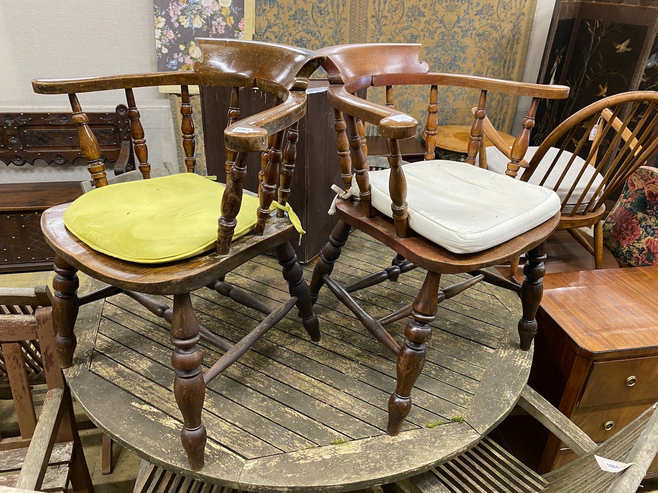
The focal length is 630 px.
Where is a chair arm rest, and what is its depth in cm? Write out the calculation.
Position in the image: (476, 84)
Edges: (374, 76), (568, 92)
Apparent size = sqrt((568 - 374)^2 + (92 - 76)^2) = 195 px
Real size ≈ 44.8 cm
Depth = focal length * real size / apparent size = 630 * 44.8 / 195 = 144.7 cm
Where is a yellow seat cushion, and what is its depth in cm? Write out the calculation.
Position in the image: (154, 217)
Edges: (64, 223), (254, 212)
Apparent size = sqrt((254 - 64)^2 + (223 - 212)^2) = 190 px
Real size ≈ 36.7 cm
Depth = focal length * real size / apparent size = 630 * 36.7 / 190 = 121.7 cm
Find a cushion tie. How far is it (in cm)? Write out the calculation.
Position in the image: (290, 217)
Edges: (275, 200), (304, 234)
Apparent size = sqrt((304 - 275)^2 + (234 - 200)^2) = 45 px
Real size ≈ 9.1 cm
Depth = focal length * real size / apparent size = 630 * 9.1 / 45 = 127.4 cm
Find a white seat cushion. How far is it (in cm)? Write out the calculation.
Position in the image: (465, 203)
Edges: (351, 189), (554, 215)
Apparent size = sqrt((554 - 351)^2 + (215 - 189)^2) = 205 px
Real size ≈ 41.0 cm
Depth = focal length * real size / apparent size = 630 * 41.0 / 205 = 126.0 cm
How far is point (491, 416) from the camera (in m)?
1.28
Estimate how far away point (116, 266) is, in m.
1.10
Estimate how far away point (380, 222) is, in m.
1.25
